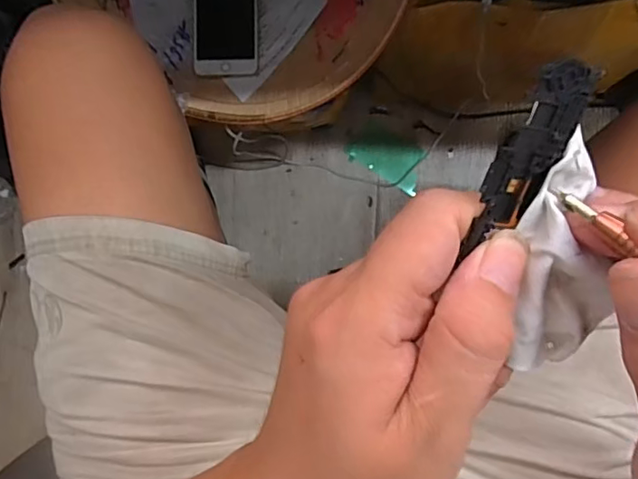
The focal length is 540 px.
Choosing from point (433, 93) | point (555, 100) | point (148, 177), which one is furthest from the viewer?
point (433, 93)

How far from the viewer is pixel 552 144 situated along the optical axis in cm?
15.5

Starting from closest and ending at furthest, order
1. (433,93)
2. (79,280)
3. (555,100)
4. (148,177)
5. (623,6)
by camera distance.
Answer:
1. (555,100)
2. (79,280)
3. (148,177)
4. (623,6)
5. (433,93)

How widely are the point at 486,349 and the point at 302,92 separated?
51.5cm

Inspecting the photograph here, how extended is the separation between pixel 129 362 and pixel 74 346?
3.8 cm

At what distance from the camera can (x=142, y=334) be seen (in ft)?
1.178

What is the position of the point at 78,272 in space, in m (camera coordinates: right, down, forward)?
(-0.160, 0.022, 0.354)

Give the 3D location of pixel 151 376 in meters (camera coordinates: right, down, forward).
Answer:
(-0.114, 0.093, 0.360)

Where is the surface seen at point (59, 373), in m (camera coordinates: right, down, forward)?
(-0.178, 0.092, 0.361)

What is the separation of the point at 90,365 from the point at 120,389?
0.086ft

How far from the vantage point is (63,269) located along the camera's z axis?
0.356 metres

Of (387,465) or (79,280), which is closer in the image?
(387,465)

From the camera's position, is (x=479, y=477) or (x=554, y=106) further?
(x=479, y=477)

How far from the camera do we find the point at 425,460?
157mm

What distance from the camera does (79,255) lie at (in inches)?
13.96

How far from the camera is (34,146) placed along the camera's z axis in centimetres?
36.7

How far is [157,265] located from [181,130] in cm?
11.8

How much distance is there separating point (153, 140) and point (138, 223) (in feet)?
0.215

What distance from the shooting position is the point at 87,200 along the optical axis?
1.180 feet

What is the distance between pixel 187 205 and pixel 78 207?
0.280 feet

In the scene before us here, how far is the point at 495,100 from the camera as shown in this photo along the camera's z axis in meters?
0.864

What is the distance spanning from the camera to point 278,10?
0.647 m

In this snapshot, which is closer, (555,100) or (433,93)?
(555,100)
